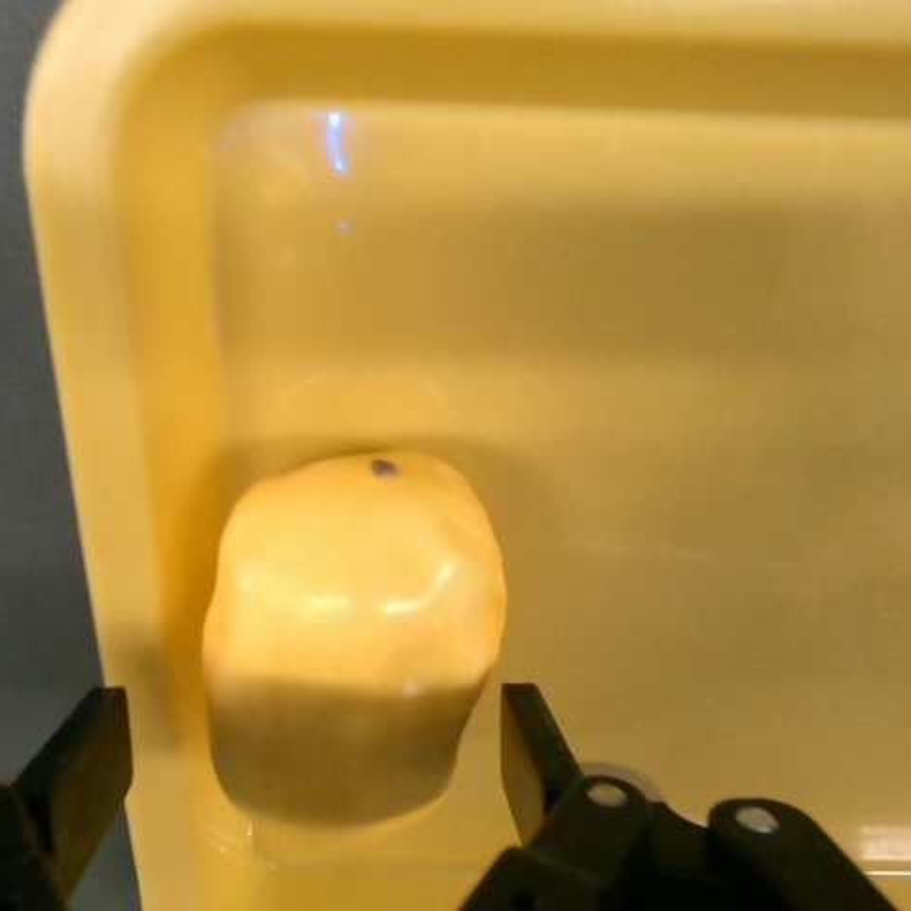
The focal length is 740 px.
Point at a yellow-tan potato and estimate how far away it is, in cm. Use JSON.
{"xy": [355, 627], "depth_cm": 13.1}
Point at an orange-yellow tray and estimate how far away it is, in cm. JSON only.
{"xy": [661, 287], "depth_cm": 14.9}
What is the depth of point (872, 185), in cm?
14.2
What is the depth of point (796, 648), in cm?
19.0
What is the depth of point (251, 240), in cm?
14.3
